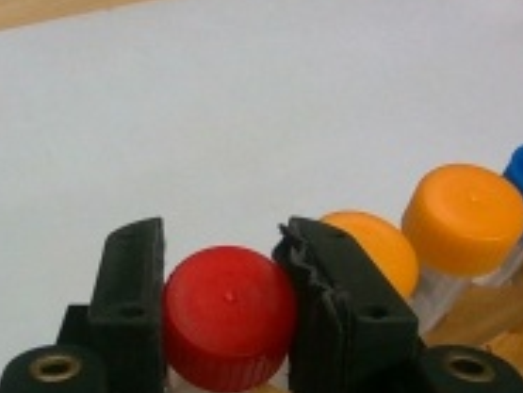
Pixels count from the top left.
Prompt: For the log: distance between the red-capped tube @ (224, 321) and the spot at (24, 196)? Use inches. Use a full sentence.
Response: The estimated distance from the spot at (24, 196) to the red-capped tube @ (224, 321) is 8.9 inches.

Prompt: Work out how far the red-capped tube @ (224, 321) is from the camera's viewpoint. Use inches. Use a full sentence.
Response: The distance from the camera to the red-capped tube @ (224, 321) comes out to 3.4 inches.

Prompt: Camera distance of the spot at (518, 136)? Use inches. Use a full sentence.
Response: The scene depth at the spot at (518, 136) is 14.2 inches.

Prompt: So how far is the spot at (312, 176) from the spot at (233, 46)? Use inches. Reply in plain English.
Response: Straight-line distance, the spot at (312, 176) to the spot at (233, 46): 4.9 inches.

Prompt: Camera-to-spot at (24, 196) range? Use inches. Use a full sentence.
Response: Measured from the camera, the spot at (24, 196) is 11.2 inches away.

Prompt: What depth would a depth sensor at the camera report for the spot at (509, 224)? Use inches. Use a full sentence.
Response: The photo places the spot at (509, 224) at a depth of 4.8 inches.

